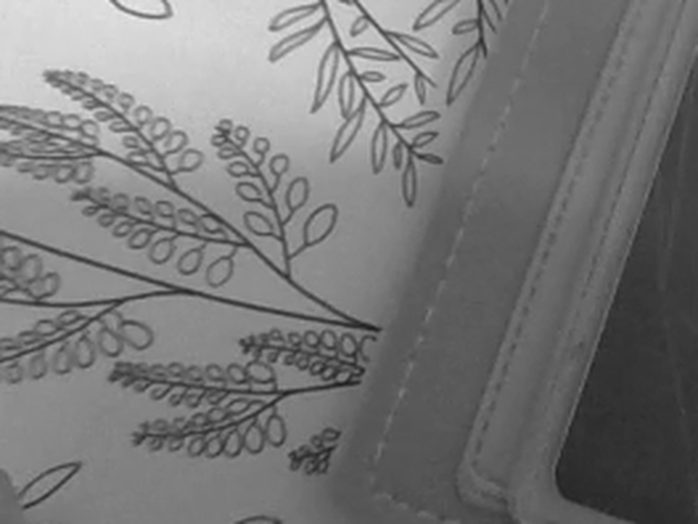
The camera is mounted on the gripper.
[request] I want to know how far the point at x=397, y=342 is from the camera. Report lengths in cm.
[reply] 11.4cm
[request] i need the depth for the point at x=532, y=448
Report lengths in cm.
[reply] 10.9cm
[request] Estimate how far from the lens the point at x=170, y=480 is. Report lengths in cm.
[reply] 11.5cm
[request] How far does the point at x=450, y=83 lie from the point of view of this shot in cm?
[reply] 11.8cm
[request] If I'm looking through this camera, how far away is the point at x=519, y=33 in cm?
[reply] 11.6cm
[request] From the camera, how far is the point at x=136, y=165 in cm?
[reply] 11.6cm
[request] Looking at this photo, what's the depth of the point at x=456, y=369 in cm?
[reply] 11.3cm
